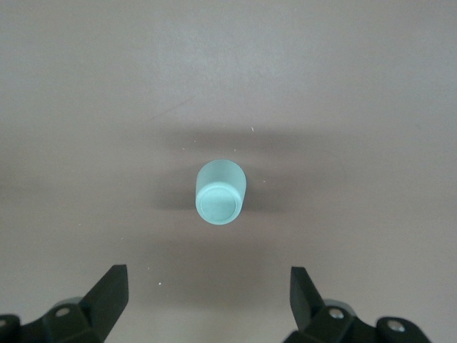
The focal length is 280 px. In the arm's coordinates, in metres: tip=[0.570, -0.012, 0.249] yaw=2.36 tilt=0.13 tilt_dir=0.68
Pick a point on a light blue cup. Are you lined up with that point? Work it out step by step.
Light blue cup: at (221, 179)
Going straight down, the gripper lands at: (221, 188)
Gap right in the image ≈ -0.001 m
Gap up in the image ≈ 0.008 m
Image right, in the arm's axes = (cos(yaw), sin(yaw)) = (cos(2.36), sin(2.36)) = (-0.710, 0.704)
Image up, in the arm's axes = (-sin(yaw), cos(yaw)) = (-0.704, -0.710)
Move = gap right * image right + gap up * image up = -0.001 * (-0.710, 0.704) + 0.008 * (-0.704, -0.710) = (-0.005, -0.006) m
Target = tip + move = (0.570, -0.012) + (-0.005, -0.006) = (0.565, -0.018) m
Distance to move = sqrt((-0.005)^2 + (-0.006)^2) = 0.008 m
Lined up (within 0.02 m)? 0.008 < 0.02, so yes
